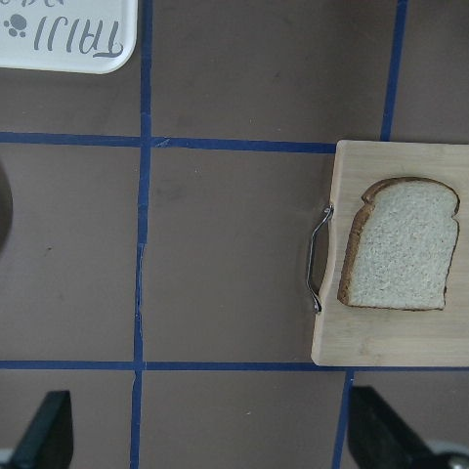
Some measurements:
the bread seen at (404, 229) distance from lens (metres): 0.443
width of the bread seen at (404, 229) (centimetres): 10.5
